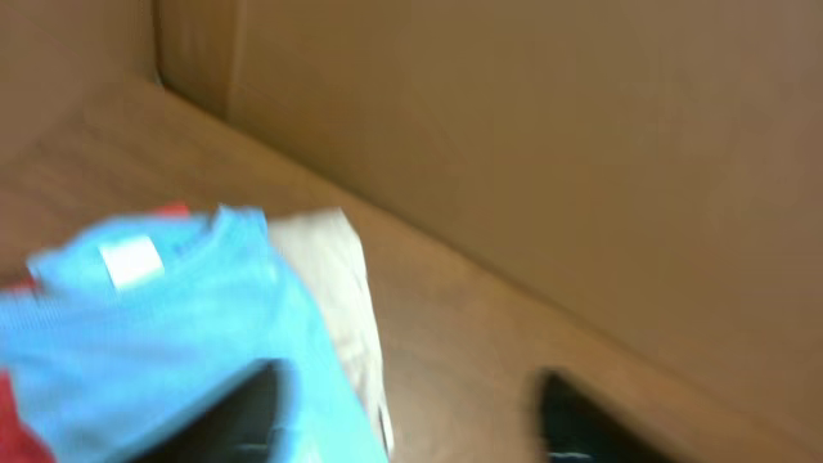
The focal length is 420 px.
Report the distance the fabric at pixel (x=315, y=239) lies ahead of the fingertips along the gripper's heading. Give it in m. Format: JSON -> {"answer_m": 0.271}
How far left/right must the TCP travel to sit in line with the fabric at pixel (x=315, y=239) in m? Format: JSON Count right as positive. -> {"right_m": -0.089}
